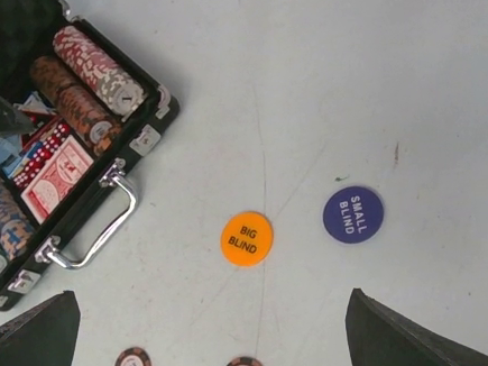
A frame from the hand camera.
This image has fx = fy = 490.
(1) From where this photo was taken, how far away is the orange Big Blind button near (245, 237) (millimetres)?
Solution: 429 mm
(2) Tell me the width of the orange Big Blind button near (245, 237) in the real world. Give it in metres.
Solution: 0.049 m
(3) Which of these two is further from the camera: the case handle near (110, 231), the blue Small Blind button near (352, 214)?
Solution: the case handle
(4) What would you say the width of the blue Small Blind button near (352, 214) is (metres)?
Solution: 0.048 m
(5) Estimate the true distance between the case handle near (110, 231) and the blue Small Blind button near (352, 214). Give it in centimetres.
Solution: 24.2 cm
